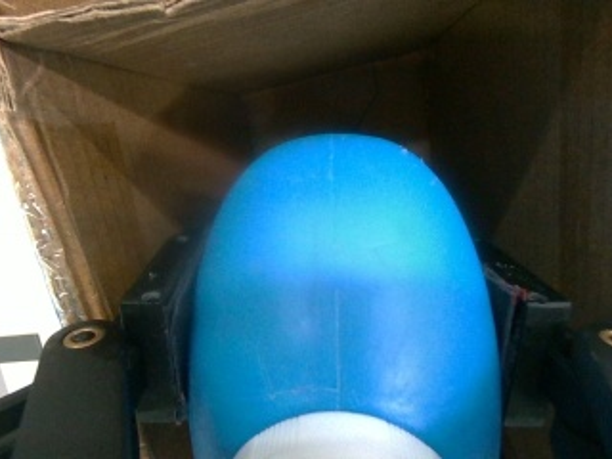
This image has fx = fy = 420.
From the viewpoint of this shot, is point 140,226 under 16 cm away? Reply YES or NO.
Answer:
YES
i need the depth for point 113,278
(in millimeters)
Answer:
73 mm
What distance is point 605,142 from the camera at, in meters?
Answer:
0.076 m
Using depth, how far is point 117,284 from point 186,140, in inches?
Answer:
2.7 in
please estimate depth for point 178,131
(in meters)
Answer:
0.127 m
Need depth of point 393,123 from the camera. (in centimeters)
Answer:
20.5 cm
